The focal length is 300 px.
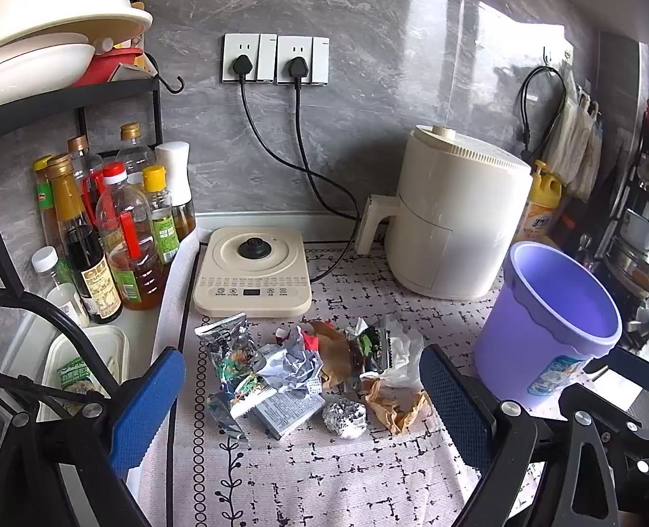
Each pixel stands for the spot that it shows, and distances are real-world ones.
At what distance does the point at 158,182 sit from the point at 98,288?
0.583 feet

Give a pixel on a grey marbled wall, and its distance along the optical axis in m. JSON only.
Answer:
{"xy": [372, 117], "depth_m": 0.501}

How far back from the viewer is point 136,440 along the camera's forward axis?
63 millimetres

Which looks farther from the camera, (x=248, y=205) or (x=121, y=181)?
(x=248, y=205)

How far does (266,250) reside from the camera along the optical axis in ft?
1.629

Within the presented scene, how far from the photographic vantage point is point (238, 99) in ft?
1.421

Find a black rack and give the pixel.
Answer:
(60, 98)

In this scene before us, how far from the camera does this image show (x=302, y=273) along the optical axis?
0.462m

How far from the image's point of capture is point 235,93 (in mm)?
426

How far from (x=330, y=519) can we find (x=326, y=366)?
17.1 centimetres

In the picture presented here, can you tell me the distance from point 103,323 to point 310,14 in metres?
0.600

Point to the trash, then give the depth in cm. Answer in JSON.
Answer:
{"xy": [301, 371], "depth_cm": 27.7}

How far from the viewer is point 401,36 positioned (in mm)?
411

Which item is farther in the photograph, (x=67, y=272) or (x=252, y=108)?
(x=252, y=108)

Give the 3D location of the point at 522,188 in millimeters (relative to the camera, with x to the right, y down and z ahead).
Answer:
(305, -114, 367)

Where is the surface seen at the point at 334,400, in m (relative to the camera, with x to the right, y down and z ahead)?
(0.014, 0.160, 0.320)

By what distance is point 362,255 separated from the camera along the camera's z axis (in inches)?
22.64

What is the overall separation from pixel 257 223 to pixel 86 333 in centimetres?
37.4

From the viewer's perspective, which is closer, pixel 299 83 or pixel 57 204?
pixel 57 204

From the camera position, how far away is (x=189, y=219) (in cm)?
47.5
